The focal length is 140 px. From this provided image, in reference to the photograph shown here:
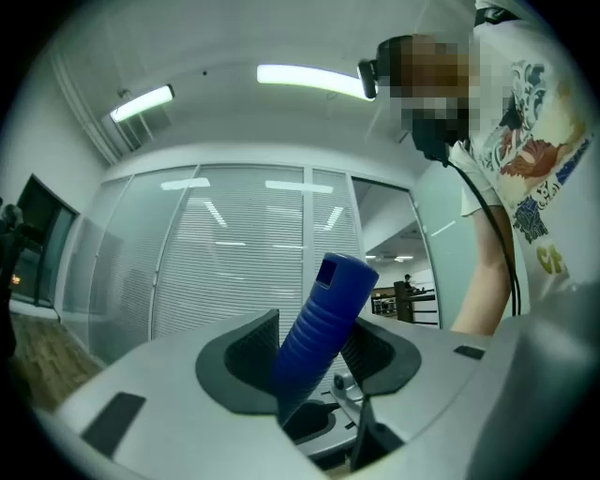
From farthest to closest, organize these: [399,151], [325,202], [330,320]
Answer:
[399,151] → [325,202] → [330,320]

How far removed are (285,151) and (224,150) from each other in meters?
0.744

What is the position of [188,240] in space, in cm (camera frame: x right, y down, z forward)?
(-96.8, 1.2, 98.7)

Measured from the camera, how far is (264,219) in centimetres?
116.2

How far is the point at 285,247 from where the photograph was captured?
1.099 meters

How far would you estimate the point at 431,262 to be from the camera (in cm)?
128.5

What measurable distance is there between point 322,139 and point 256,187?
1.204 m

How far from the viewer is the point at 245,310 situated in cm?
87.8

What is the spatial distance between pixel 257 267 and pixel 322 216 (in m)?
0.701

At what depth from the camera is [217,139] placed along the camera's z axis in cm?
147.6

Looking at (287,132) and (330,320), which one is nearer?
(330,320)

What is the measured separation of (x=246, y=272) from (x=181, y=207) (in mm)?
928

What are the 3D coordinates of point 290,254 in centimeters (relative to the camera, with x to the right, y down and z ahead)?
(-11.4, 12.0, 108.1)

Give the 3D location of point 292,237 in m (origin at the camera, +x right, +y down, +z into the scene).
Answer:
(-0.097, -0.011, 1.138)

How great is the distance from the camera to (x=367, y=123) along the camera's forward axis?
1.955 meters

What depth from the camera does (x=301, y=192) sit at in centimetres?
132.1

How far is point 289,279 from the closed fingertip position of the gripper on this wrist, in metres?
0.940

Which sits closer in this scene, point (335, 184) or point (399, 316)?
point (335, 184)

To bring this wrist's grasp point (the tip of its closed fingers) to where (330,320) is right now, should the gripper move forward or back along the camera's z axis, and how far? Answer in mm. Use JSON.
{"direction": "back", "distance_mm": 20}

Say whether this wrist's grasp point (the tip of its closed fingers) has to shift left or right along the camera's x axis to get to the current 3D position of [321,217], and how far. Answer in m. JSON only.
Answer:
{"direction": "right", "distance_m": 0.136}

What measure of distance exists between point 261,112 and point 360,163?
188.9 centimetres

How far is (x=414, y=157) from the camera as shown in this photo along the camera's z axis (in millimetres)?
1872

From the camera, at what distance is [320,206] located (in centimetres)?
128.6

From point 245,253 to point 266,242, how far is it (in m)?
0.188

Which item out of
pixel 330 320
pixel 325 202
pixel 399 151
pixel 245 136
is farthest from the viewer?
pixel 399 151

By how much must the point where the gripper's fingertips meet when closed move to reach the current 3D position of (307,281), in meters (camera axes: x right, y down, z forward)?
(0.008, 0.259, 0.895)
